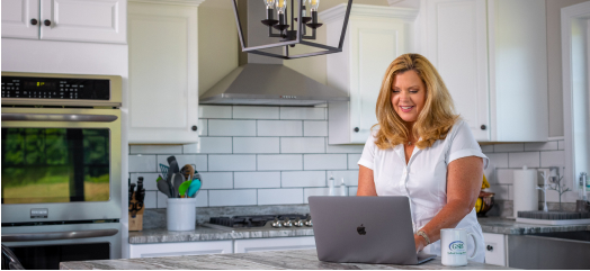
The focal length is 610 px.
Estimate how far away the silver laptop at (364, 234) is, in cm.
162.9
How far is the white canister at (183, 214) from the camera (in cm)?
327.1
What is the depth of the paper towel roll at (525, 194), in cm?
362.3
